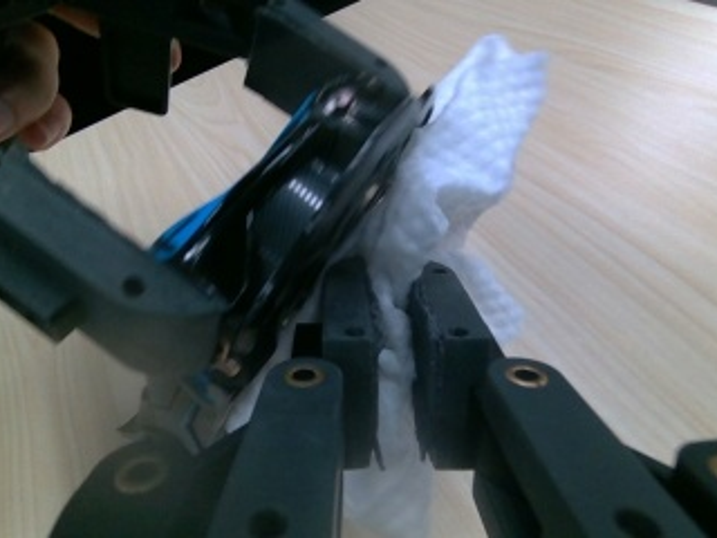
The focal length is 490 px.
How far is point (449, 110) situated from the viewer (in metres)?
0.107

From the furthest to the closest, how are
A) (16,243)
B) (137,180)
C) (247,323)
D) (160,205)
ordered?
(137,180)
(160,205)
(247,323)
(16,243)

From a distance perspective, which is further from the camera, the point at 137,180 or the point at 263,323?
the point at 137,180

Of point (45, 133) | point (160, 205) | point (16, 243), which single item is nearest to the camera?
point (16, 243)

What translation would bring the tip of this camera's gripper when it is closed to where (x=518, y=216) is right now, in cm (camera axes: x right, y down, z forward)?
(8.5, -3.6, 16.3)

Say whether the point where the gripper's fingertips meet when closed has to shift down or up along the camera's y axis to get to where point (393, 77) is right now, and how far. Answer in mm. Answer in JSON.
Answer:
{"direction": "up", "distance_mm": 50}

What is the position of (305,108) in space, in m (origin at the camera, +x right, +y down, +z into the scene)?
(-0.012, -0.036, 0.108)

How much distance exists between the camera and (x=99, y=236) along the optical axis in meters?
0.067

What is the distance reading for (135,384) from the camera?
0.251 meters

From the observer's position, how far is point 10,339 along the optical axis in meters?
0.290

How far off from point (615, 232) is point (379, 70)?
19.7cm

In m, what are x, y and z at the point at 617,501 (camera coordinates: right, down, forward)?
(0.025, 0.023, 0.048)

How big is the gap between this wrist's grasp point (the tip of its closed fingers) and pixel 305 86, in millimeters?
54

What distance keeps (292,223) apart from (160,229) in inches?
10.13

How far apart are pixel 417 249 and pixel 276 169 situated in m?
0.035

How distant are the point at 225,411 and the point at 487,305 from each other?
0.071 meters

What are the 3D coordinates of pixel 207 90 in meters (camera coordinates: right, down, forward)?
(-0.142, -0.167, 0.449)

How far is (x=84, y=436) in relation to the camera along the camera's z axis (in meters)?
0.237

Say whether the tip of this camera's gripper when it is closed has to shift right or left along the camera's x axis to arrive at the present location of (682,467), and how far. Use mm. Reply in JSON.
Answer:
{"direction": "right", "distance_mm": 31}

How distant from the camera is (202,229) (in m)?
0.101

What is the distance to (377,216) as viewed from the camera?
3.95 inches

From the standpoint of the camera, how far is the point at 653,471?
0.061 meters

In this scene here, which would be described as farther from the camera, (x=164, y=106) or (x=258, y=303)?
(x=164, y=106)

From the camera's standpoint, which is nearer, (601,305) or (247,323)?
(247,323)

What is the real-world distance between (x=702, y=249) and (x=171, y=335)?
0.849 ft

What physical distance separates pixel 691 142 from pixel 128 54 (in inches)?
11.85

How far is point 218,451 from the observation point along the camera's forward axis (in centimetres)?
6.4
